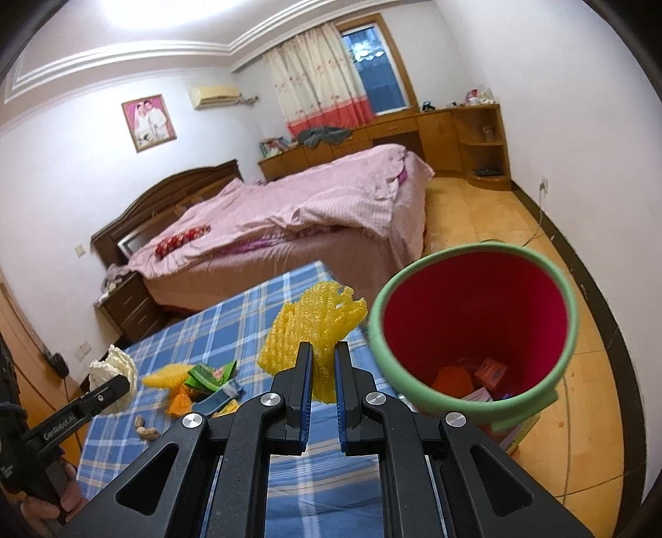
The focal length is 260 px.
Input: Camera-wise, the spot at x=318, y=319 or the spot at x=327, y=101, which is closer? Tell me briefly.
Output: The spot at x=318, y=319 is closest.
Input: I need to know which of the spot at x=181, y=273 and the spot at x=324, y=252 is farther from the camera. Tell me briefly.
Output: The spot at x=181, y=273 is deeper.
Input: Where along the depth axis is the spot at x=529, y=323, counting from the camera? Tell me briefly.
Output: Looks like 11.0 inches.
Input: Estimate how far from the lens the spot at x=297, y=392 is. Tell me briefly.
Output: Close to 3.2 inches.
Input: Say the depth of the spot at x=410, y=94. Tell me briefly.
Output: 96.9 inches.
Input: how far apart the spot at x=529, y=323 and the spot at x=297, y=392
Tell me briefly.
Output: My estimate is 14.3 inches.
